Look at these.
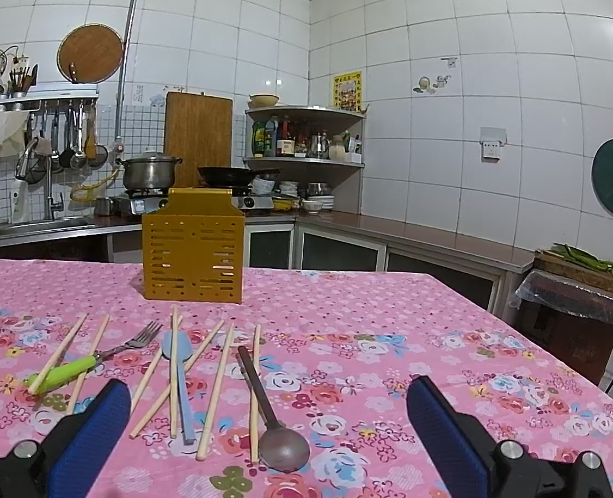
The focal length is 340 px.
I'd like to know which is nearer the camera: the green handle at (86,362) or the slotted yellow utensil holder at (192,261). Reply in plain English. That would be the green handle.
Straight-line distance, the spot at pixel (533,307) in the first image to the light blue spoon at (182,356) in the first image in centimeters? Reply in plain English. ~142.0 cm
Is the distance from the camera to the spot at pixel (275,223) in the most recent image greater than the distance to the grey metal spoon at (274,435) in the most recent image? yes
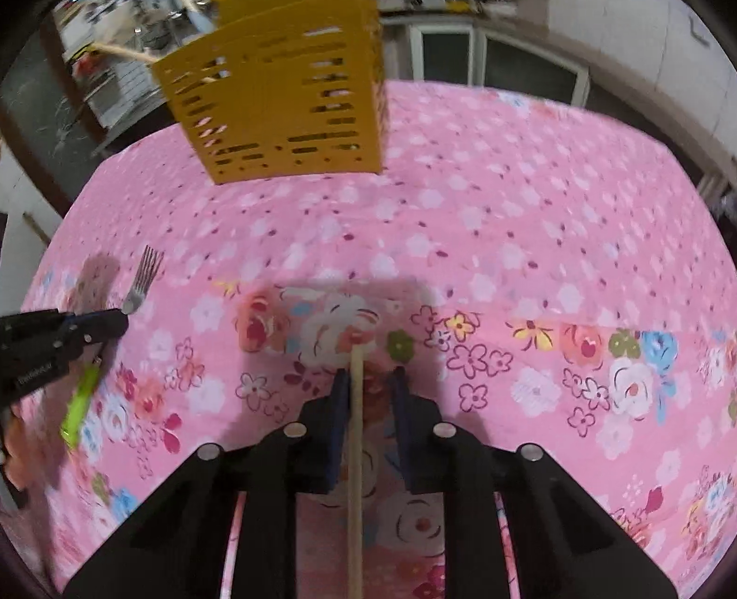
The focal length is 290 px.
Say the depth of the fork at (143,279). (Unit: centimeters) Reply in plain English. 17.2 cm from the camera.
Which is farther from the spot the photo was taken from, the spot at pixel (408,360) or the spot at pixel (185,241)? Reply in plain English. Looks like the spot at pixel (185,241).
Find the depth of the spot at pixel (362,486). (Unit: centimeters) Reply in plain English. The spot at pixel (362,486) sits about 10.4 cm away.
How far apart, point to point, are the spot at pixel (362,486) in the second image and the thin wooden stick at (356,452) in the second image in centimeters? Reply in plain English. Just about 1.6 cm.
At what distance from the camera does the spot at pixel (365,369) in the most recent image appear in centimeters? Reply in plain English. It's 12.8 cm away.
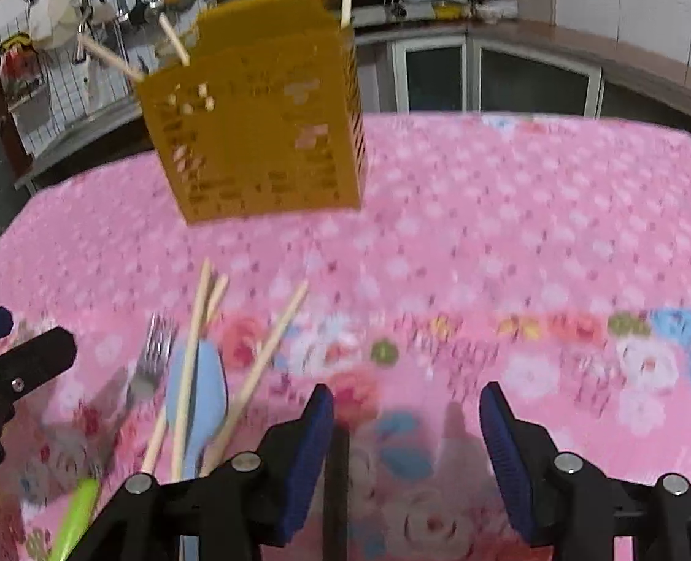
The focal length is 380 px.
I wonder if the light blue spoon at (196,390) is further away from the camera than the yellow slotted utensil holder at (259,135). no
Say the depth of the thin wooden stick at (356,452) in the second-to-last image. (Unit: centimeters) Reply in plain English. Roughly 10.9 cm.
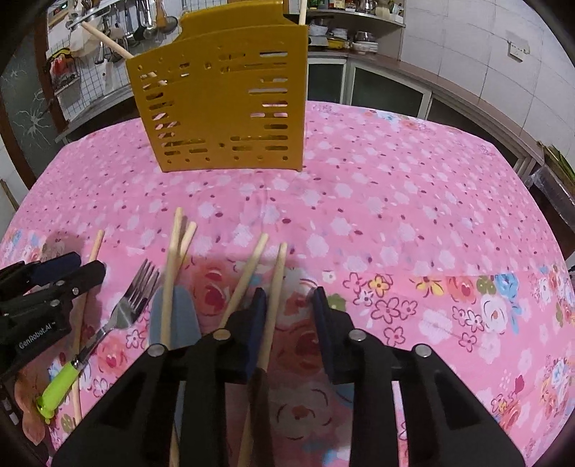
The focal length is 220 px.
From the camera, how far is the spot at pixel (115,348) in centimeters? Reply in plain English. 9.7 cm from the camera.
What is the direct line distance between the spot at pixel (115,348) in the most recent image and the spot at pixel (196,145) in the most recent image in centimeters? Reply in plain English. Just about 18.0 cm.
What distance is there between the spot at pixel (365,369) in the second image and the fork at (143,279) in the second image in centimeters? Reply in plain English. Somewhere around 18.4 cm.
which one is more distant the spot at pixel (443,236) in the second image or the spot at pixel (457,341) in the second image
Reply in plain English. The spot at pixel (443,236) in the second image, it's more distant.
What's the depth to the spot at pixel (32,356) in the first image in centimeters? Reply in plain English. That's 25.3 cm.
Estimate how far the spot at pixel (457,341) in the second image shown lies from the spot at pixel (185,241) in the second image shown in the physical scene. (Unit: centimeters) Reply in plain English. Straight line: 19.8 cm.
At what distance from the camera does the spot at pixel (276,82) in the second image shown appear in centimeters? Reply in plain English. Its depth is about 13.3 cm.
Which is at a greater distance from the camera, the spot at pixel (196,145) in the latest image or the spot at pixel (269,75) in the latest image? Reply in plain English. The spot at pixel (196,145) in the latest image is further away.
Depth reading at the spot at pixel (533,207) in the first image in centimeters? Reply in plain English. Around 132.0 cm.
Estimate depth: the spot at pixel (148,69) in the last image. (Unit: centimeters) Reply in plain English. 11.3 cm or so.
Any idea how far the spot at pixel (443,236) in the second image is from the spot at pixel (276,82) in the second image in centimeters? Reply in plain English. ~14.0 cm
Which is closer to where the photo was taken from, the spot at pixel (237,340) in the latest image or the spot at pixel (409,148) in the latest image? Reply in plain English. That would be the spot at pixel (237,340) in the latest image.
